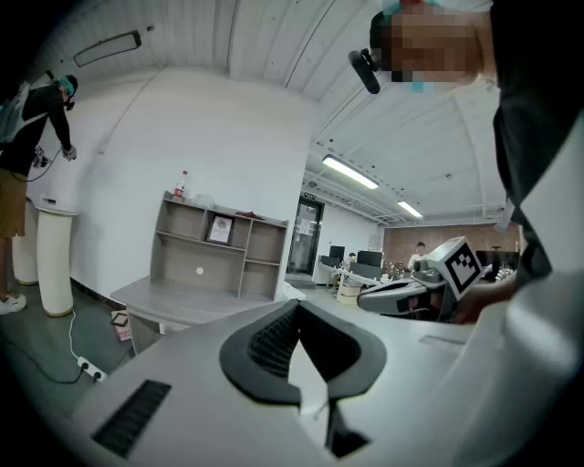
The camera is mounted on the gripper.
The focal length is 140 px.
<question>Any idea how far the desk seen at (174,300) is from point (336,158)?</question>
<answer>approximately 2.27m</answer>
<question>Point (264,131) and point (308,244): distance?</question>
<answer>approximately 3.10m</answer>
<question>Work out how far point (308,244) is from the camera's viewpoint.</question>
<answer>approximately 3.82m</answer>
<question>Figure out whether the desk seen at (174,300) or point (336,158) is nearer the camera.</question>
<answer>the desk seen at (174,300)</answer>
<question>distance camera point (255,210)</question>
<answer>approximately 1.04m</answer>
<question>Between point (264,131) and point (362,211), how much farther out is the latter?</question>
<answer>approximately 3.08m</answer>
